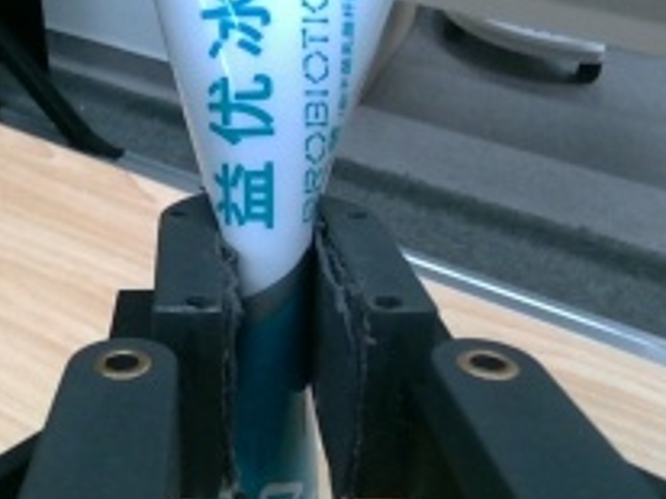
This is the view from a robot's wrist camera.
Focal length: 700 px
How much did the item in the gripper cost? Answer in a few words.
Can't tell from the photo.

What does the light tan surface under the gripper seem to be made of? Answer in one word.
Wood

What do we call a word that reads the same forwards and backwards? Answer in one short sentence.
It is called a palindrome.

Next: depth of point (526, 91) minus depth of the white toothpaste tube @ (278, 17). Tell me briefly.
About 166.2 cm further away.

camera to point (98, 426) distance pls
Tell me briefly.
About 6.0 cm.

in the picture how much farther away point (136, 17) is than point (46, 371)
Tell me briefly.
Approximately 118.0 cm.

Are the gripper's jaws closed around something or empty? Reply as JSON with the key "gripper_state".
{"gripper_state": "closed around something"}

